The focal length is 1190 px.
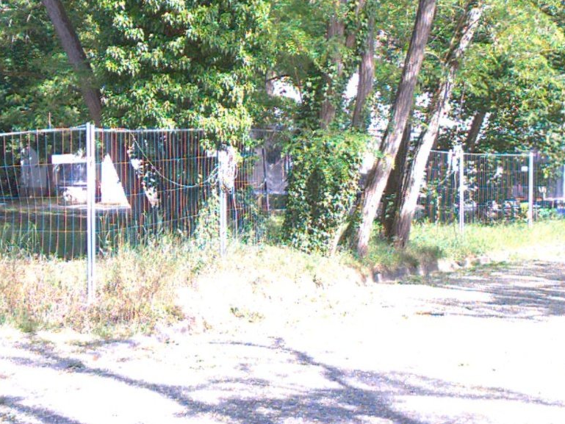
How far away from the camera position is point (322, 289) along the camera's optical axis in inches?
648

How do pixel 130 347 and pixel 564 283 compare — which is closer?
pixel 130 347

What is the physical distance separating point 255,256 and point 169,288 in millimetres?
3267

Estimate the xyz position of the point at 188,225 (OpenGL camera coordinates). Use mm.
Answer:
(-1326, -193, -16793)

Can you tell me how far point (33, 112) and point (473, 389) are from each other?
20820 mm

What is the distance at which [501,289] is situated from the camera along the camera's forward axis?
1740cm

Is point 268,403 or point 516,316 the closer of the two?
point 268,403

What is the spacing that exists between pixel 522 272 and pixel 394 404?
44.0 ft

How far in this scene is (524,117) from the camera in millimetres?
28991

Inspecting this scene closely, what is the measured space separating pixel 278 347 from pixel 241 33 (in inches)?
210

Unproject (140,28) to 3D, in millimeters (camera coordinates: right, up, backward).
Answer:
(-1763, 2191, -14717)

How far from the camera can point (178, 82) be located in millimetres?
15114

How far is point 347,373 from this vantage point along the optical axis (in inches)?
379

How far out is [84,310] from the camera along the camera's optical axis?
12237mm

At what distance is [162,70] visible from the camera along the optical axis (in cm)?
1506

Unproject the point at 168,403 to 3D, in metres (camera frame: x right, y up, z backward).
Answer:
(-0.79, -1.25, -8.19)

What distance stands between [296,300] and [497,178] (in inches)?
640

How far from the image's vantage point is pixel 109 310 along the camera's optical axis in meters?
12.1

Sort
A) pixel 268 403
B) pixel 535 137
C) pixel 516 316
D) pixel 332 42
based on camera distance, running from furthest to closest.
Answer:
1. pixel 535 137
2. pixel 332 42
3. pixel 516 316
4. pixel 268 403

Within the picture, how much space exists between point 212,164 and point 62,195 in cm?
5004

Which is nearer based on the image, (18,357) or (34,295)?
(18,357)

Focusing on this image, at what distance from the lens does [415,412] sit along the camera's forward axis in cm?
820

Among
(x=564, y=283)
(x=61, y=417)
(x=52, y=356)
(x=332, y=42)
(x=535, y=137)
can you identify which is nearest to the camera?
(x=61, y=417)
